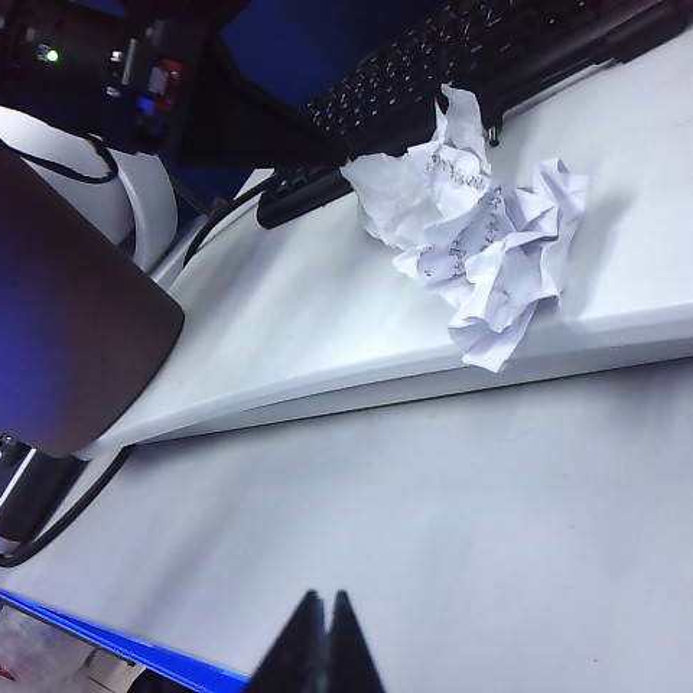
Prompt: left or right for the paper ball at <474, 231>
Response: right

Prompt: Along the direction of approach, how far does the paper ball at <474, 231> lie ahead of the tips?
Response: around 18.1 centimeters

